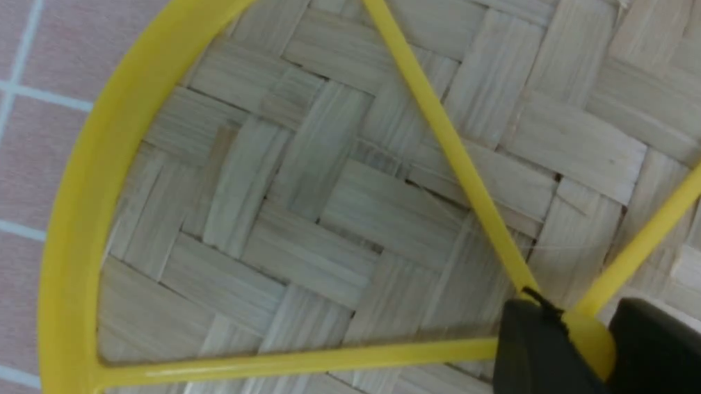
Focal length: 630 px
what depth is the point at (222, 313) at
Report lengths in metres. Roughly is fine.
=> 0.13
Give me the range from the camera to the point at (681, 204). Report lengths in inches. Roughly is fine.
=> 5
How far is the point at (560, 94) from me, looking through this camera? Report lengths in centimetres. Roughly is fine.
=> 14
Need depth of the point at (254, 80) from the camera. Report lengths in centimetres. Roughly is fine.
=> 14
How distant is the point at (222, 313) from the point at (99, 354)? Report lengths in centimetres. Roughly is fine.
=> 3
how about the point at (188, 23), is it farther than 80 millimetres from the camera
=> Yes
